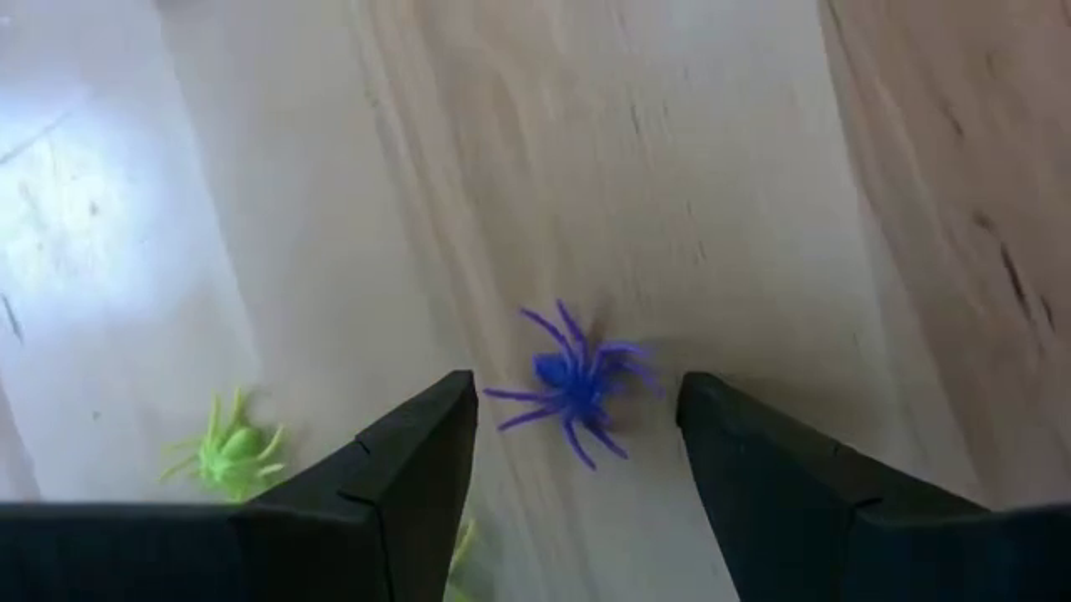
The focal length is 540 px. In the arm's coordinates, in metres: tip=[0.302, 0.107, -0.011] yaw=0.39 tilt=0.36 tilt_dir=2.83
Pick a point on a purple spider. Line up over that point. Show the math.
Purple spider: at (578, 373)
Going straight down, the gripper lands at: (589, 399)
Error right in the image ≈ -0.002 m
Error up in the image ≈ 0.005 m
Image right, in the arm's axes = (cos(yaw), sin(yaw)) = (cos(0.39), sin(0.39)) = (0.925, 0.380)
Image up, in the arm's axes = (-sin(yaw), cos(yaw)) = (-0.380, 0.925)
Move = error right × image right + error up × image up = -0.002 × (0.925, 0.380) + 0.005 × (-0.380, 0.925) = (-0.004, 0.004) m
New position = tip + move = (0.302, 0.107) + (-0.004, 0.004) = (0.298, 0.111) m
Distance to move = √((-0.004)² + 0.004²) = 0.006 m
Lined up already (within 0.02 m)? 0.006 < 0.02, so yes
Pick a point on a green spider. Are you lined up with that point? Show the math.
Green spider: at (236, 474)
Going straight down, the gripper lands at: (589, 399)
Error right in the image ≈ -0.087 m
Error up in the image ≈ -0.025 m
Image right, in the arm's axes = (cos(yaw), sin(yaw)) = (cos(0.39), sin(0.39)) = (0.925, 0.380)
Image up, in the arm's axes = (-sin(yaw), cos(yaw)) = (-0.380, 0.925)
Move = error right × image right + error up × image up = -0.087 × (0.925, 0.380) + (-0.025) × (-0.380, 0.925) = (-0.071, -0.056) m
New position = tip + move = (0.302, 0.107) + (-0.071, -0.056) = (0.231, 0.051) m
Distance to move = √((-0.071)² + (-0.056)²) = 0.090 m
Lined up (within 0.02 m)? 0.090 ≥ 0.02, so no
